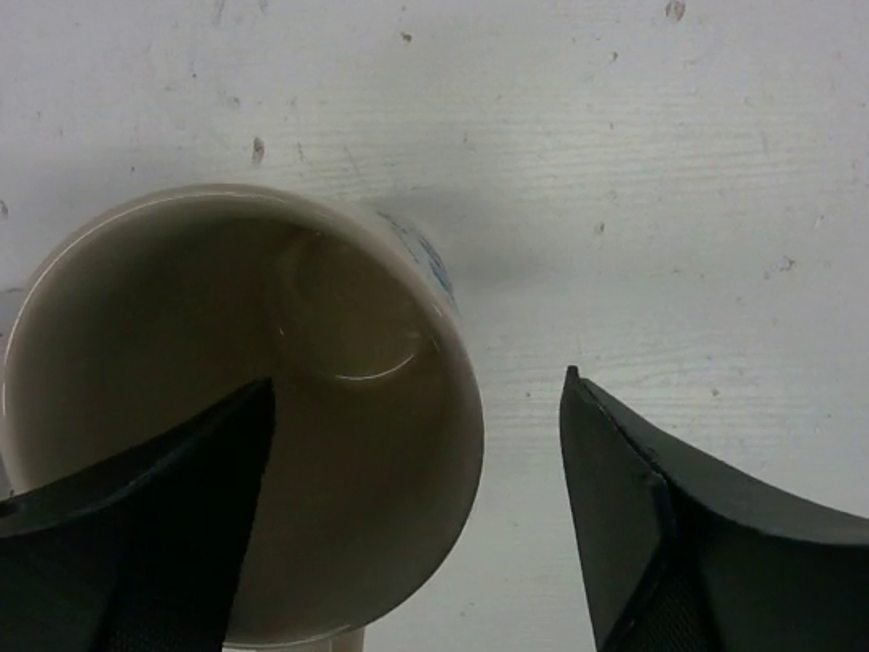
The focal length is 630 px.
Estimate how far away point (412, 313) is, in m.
0.227
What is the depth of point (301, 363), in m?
0.226
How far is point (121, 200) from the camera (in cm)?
24.4
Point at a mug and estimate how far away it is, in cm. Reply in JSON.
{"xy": [374, 438], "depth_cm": 18.4}
